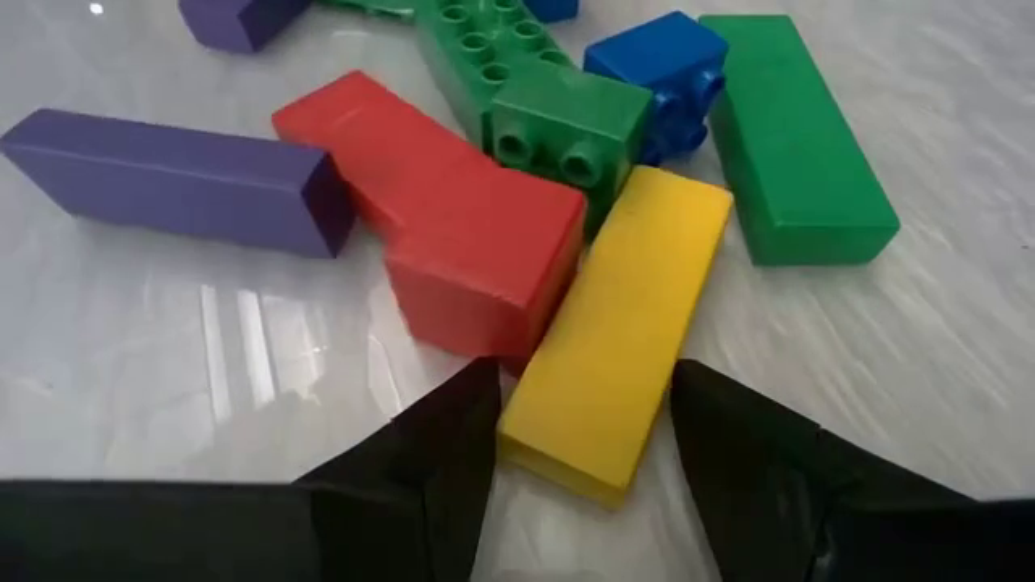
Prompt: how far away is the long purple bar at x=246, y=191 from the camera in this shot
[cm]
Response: 11.7

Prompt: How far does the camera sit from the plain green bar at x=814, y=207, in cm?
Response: 12.1

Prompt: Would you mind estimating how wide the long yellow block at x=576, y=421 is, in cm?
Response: 2.3

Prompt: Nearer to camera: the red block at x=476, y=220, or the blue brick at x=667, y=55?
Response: red block

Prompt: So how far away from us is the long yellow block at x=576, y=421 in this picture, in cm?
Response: 9.3

